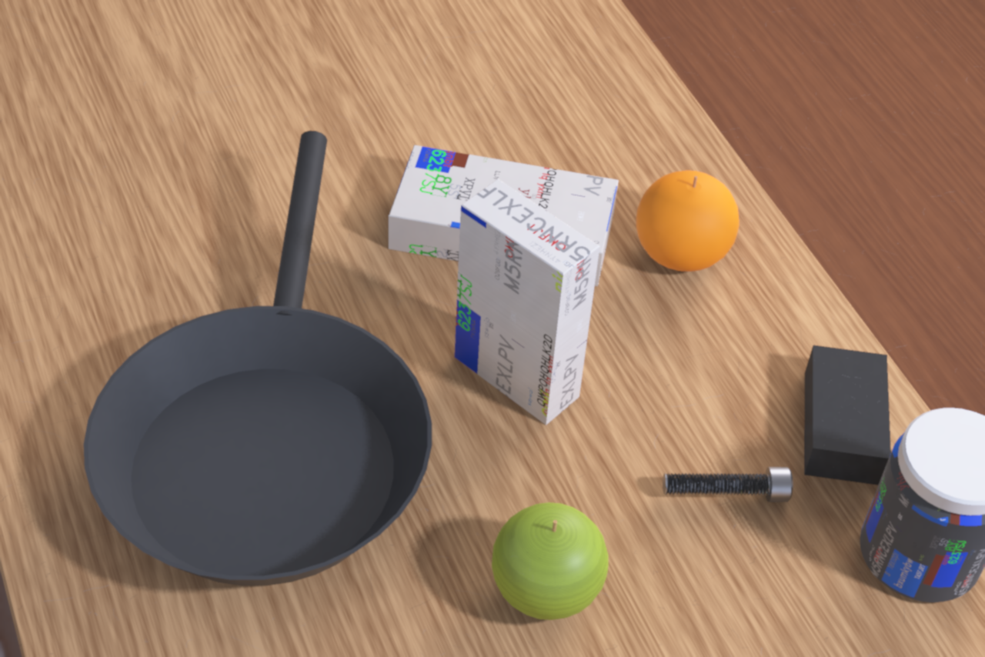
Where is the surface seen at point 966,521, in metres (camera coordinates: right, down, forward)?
(0.302, 0.124, 1.007)

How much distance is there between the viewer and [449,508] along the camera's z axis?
1.116 meters

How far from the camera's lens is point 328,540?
3.571 ft

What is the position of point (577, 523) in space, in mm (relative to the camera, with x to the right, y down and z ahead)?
(56, 127, 1030)

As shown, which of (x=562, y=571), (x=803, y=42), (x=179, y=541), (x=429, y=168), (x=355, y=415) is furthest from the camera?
(x=803, y=42)

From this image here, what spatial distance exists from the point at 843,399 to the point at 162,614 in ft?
1.667

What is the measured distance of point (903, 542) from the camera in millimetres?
1044

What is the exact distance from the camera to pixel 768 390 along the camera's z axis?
120.2 cm

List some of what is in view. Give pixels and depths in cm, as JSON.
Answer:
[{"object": "block", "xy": [846, 415], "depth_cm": 114.7}, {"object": "pan", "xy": [260, 430], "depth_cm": 114.9}]

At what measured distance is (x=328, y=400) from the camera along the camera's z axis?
1171 mm

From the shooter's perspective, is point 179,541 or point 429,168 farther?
point 429,168

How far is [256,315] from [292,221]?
0.288 ft

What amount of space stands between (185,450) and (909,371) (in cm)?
137.0

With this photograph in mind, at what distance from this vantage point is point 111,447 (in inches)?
43.57

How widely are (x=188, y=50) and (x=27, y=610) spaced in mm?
592

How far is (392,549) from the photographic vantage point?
42.94 inches

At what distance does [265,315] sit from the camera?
1.175 metres

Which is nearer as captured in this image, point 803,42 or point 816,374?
point 816,374
